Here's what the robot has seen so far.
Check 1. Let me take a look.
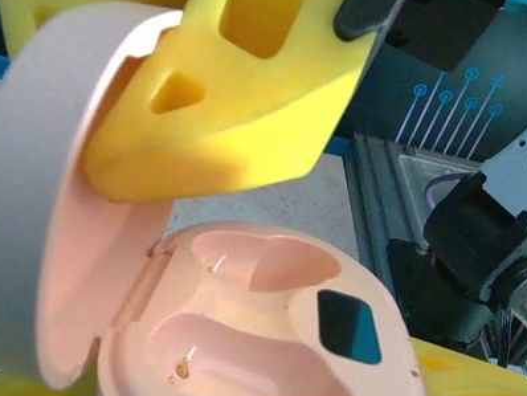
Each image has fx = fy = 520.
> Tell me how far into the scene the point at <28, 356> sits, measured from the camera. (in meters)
0.044 m
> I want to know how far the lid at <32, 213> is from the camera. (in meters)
0.037 m
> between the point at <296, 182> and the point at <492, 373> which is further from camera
the point at <296, 182>
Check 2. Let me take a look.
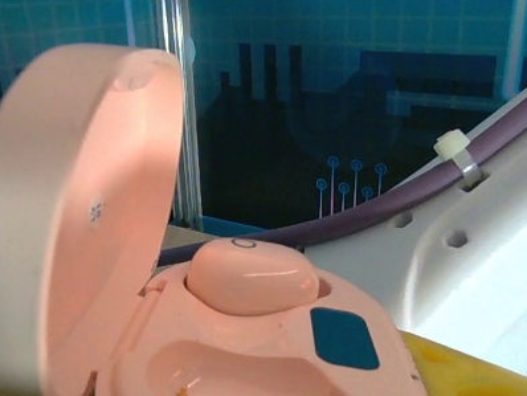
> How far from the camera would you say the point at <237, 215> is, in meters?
0.902 m
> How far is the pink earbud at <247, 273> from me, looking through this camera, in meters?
0.087 m
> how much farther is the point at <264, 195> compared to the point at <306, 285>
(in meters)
0.771 m
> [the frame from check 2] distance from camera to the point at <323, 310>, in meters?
0.084 m
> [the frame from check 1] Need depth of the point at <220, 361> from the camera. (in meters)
0.063 m
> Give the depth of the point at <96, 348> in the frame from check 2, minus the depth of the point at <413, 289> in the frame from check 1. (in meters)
-0.406 m
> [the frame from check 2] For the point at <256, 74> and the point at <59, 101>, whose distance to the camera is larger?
the point at <256, 74>
